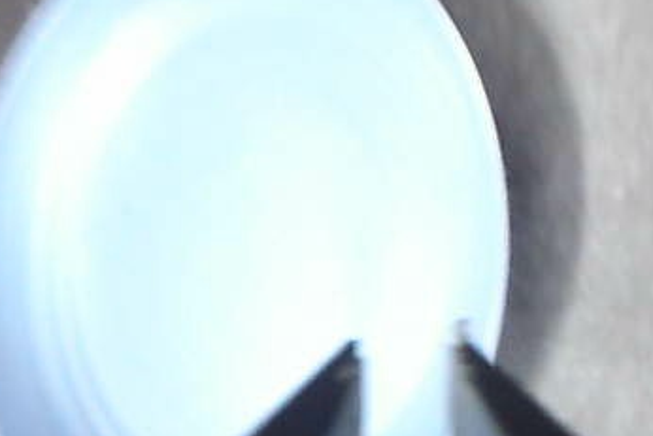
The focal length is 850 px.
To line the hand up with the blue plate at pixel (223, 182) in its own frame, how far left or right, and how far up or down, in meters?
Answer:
0.059 meters to the left; 0.021 meters down
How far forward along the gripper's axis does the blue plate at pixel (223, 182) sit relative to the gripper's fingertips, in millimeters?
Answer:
148 millimeters
